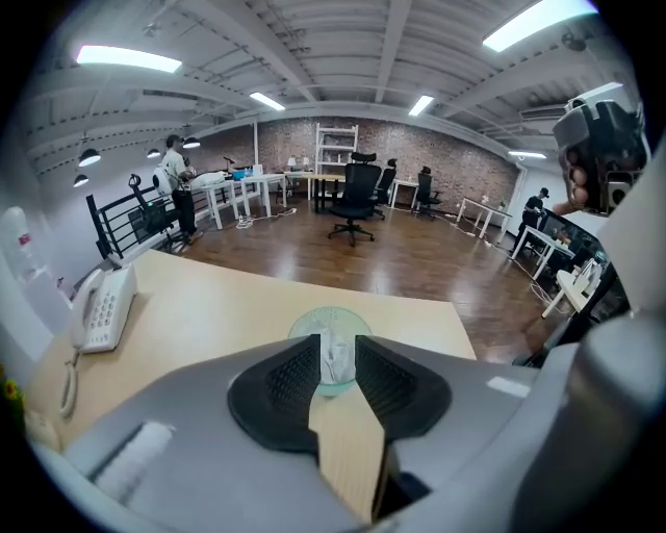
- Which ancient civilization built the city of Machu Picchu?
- Machu Picchu was built by the Inca civilization.
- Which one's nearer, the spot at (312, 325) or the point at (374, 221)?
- The spot at (312, 325)
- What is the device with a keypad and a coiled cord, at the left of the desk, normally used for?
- Making and receiving telephone calls
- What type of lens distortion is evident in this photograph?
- Strong fisheye distortion
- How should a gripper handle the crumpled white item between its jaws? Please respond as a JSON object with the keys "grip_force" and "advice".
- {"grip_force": "light", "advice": "Close the jaws gently around the soft item and lift it slowly."}
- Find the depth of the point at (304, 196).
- About 4.41m
